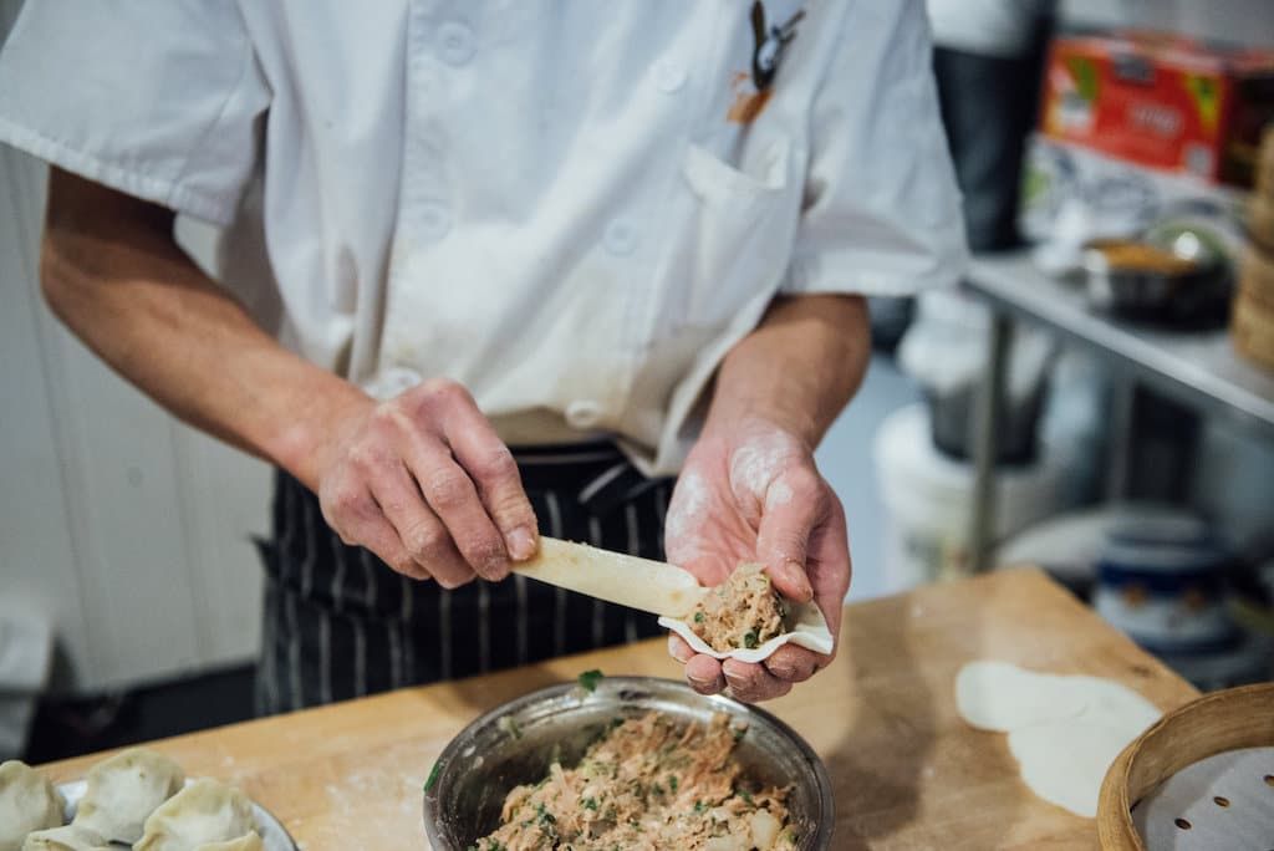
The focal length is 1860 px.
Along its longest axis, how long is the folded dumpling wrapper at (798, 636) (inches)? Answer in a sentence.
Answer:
End to end, the folded dumpling wrapper at (798, 636) spans about 3.5 in.
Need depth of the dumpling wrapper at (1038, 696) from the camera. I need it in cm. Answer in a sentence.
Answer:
Relative to the camera, the dumpling wrapper at (1038, 696) sits at a depth of 112.0 cm.
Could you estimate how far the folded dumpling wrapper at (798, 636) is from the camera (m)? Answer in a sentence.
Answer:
Looking through the camera, the folded dumpling wrapper at (798, 636) is about 0.930 m away.
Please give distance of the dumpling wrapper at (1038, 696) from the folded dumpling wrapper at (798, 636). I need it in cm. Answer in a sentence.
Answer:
The actual distance between the dumpling wrapper at (1038, 696) and the folded dumpling wrapper at (798, 636) is close to 25.6 cm.
